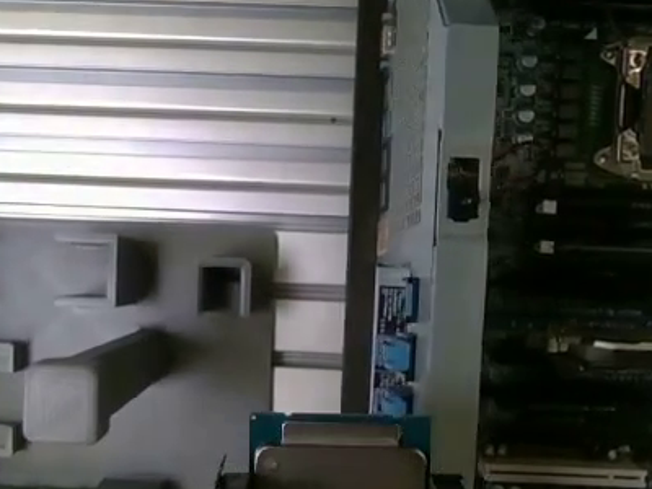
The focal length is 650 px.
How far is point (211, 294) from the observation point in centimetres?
34.5

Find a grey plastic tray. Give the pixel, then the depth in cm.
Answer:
(173, 277), 36.5 cm

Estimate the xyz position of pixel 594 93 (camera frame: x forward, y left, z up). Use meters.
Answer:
(0.359, -0.143, 0.080)

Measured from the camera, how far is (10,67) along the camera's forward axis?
373 mm

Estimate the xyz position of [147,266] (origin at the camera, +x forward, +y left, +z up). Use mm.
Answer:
(365, 102, -13)

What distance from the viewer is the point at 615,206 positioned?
35.6 centimetres

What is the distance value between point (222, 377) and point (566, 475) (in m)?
0.195

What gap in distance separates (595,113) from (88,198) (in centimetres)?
28.5

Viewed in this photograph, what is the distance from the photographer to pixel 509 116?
0.356 m

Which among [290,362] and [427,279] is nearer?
[427,279]

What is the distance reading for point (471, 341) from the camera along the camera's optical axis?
201mm

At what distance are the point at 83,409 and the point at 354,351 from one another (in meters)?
0.168

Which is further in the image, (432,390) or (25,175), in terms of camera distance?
(25,175)

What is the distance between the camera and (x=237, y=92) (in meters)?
0.376

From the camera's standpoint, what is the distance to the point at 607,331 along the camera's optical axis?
0.294 metres

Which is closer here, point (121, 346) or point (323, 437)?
point (323, 437)

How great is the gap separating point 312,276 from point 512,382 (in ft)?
0.412

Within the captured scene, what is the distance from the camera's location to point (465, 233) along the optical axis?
0.202 m
